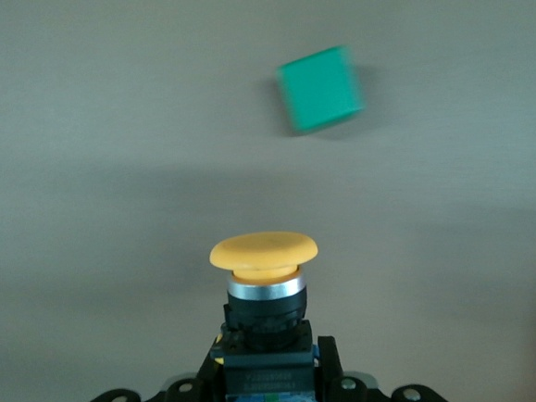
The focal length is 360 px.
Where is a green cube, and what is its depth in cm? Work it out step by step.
Position in the image: (317, 82)
Edges: (284, 100), (355, 78)
Size in the image = sqrt((355 - 284)^2 + (100 - 78)^2) = 74 px
True size: about 5.3 cm
Distance from the camera = focal length * true size / size in the image = 360 * 5.3 / 74 = 25.8 cm
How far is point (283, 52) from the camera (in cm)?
30.2
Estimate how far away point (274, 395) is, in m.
0.127
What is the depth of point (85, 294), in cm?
35.6
